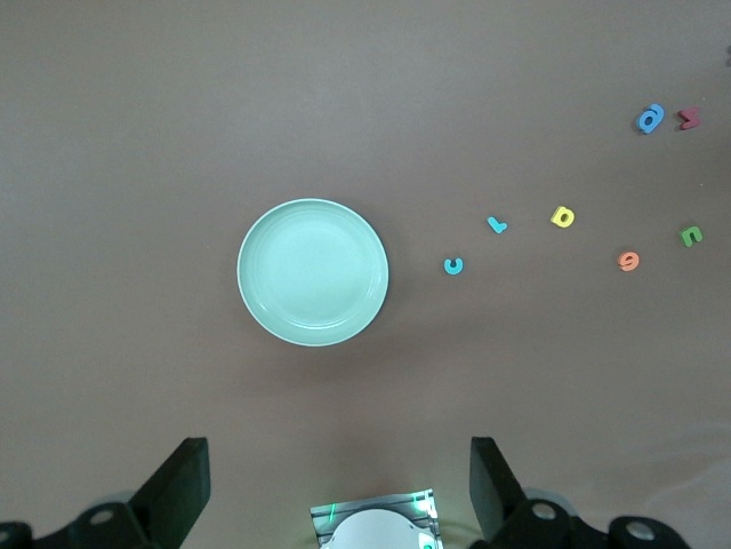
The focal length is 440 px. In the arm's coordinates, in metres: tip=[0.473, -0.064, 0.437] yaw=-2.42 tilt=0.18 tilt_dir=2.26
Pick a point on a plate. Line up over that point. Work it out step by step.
Plate: at (313, 263)
Going straight down, the gripper lands at: (362, 239)
Error right in the picture ~ -0.067 m
Error up in the picture ~ -0.032 m
Picture right, in the arm's axes = (cos(yaw), sin(yaw)) = (cos(-2.42), sin(-2.42)) = (-0.751, -0.661)
Picture up, in the arm's axes = (-sin(yaw), cos(yaw)) = (0.661, -0.751)
Move = error right * picture right + error up * picture up = -0.067 * (-0.751, -0.661) + (-0.032) * (0.661, -0.751) = (0.029, 0.068) m
New position = tip + move = (0.473, -0.064) + (0.029, 0.068) = (0.502, 0.004) m
Length of the move = sqrt(0.029**2 + 0.068**2) = 0.074 m
Lined up to begin with (within 0.02 m)? 0.074 >= 0.02, so no
